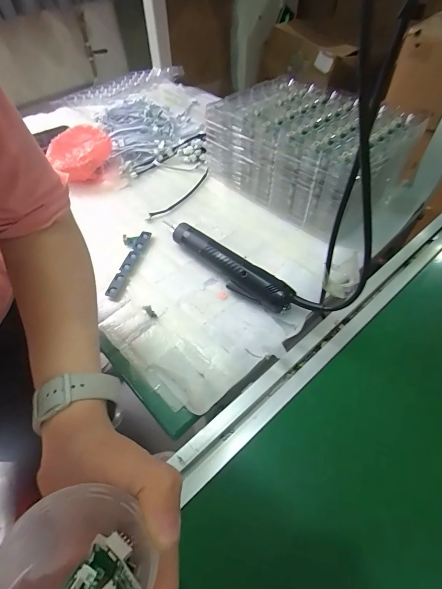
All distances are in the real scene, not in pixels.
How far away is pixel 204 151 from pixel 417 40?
1.072 meters

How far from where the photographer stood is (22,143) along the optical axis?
0.229m

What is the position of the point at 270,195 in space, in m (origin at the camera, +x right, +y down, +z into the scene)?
(0.082, -0.164, 0.520)

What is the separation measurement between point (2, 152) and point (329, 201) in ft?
1.262

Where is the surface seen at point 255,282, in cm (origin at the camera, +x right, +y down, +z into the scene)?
(4.3, -1.5, 39.5)

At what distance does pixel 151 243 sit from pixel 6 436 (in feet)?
1.126

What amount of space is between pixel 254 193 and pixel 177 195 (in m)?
0.134

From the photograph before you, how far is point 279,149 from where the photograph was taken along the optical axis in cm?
46.0

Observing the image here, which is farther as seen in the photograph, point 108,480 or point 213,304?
point 213,304

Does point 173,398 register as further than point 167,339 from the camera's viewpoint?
No

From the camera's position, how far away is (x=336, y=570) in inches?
14.00

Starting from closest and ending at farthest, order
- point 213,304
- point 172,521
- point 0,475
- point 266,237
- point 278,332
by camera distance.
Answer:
1. point 172,521
2. point 278,332
3. point 213,304
4. point 266,237
5. point 0,475

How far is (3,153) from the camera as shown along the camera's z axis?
209 mm

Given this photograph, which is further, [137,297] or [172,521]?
[137,297]

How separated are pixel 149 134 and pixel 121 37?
1537mm

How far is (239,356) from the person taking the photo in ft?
1.184

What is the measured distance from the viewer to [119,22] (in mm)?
1638

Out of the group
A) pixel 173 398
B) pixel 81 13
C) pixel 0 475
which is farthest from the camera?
pixel 81 13

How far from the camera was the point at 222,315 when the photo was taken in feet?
1.317

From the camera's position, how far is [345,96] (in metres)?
0.527

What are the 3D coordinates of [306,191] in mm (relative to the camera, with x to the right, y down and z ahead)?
(127, -152, 464)

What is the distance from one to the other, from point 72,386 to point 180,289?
0.230 metres

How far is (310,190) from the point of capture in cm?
45.7
